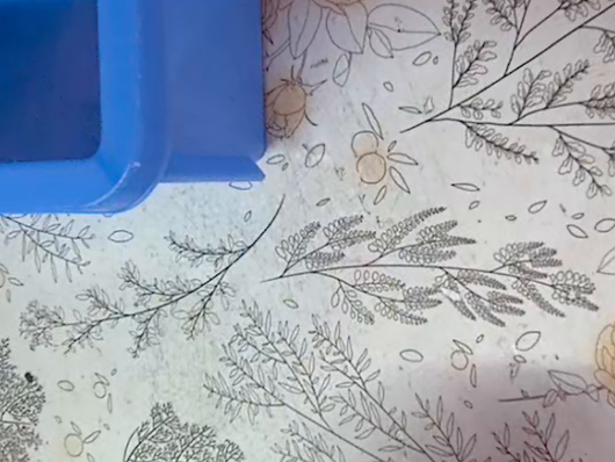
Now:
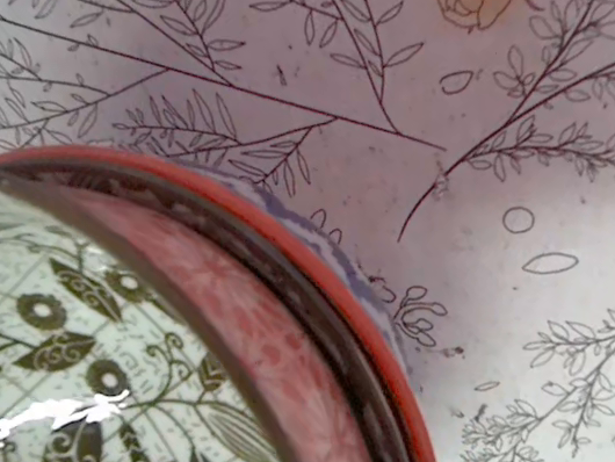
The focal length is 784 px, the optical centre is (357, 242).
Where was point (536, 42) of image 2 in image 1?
out of view
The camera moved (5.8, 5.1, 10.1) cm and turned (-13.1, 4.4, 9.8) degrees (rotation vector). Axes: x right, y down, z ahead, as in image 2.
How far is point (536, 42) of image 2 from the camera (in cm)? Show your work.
Match in image 1: out of view, so can't triangulate
Depth ≈ 15.7 cm
